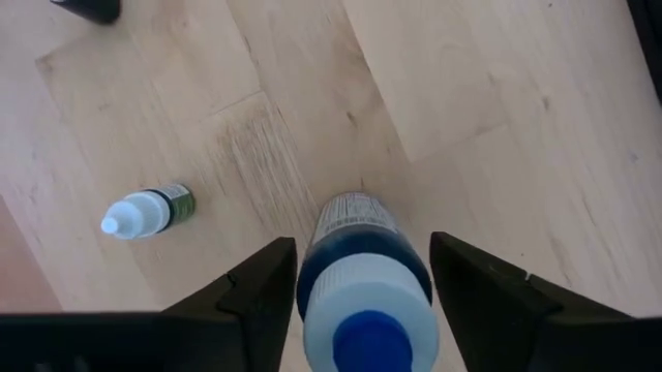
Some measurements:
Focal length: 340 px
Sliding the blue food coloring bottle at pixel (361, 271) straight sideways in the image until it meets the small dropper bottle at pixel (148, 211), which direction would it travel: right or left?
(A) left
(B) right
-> (A) left
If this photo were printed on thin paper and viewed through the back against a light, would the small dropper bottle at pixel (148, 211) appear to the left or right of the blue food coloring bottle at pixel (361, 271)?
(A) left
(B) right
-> (B) right
